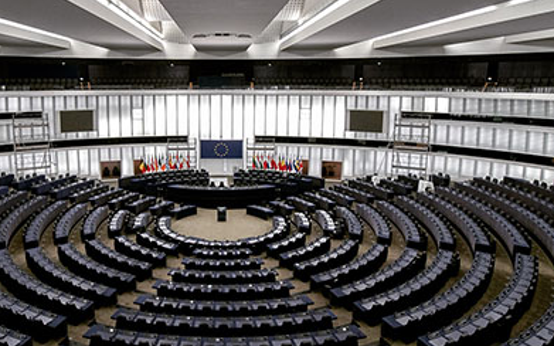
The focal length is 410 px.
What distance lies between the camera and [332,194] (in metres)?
26.6

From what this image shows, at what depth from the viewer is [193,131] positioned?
35.3 meters

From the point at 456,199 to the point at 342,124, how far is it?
12.8 m

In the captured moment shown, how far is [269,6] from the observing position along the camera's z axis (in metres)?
15.7

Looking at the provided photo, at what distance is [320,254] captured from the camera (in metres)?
18.6

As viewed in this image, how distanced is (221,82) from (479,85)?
19.2 m

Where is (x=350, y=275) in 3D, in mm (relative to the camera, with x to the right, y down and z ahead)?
(2597, 3742, 15741)

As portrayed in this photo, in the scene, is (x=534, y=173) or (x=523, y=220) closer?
(x=523, y=220)

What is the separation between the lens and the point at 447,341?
36.0 feet

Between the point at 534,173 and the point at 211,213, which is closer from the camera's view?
the point at 211,213

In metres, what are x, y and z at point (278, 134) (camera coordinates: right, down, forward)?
(-0.02, -3.41, 36.01)

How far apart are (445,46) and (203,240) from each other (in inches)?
864

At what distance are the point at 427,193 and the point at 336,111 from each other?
11.5m

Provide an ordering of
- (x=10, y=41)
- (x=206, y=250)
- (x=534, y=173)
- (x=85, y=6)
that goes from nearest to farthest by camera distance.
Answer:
(x=85, y=6), (x=206, y=250), (x=10, y=41), (x=534, y=173)

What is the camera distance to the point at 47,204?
21.9 meters

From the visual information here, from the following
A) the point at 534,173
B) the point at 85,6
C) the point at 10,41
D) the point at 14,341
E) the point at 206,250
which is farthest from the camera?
the point at 534,173

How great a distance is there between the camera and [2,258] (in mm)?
14104

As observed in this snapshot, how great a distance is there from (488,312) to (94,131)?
29.3 m

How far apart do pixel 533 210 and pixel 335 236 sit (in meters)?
9.99

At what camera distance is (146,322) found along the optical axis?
11163 mm

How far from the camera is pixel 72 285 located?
13.2 m

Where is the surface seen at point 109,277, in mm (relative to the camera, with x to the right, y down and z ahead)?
(-6015, 3742, 14190)
